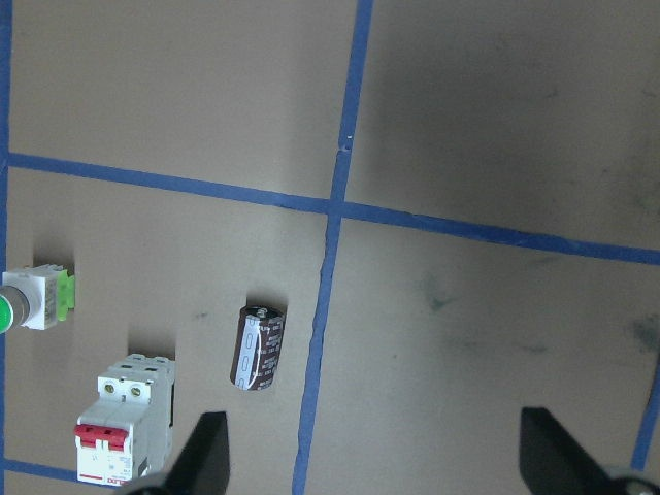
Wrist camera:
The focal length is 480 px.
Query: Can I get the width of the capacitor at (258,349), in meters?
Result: 0.030 m
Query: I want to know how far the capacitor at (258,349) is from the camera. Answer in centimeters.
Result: 31.4 cm
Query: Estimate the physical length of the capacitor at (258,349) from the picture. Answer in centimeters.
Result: 5.7 cm
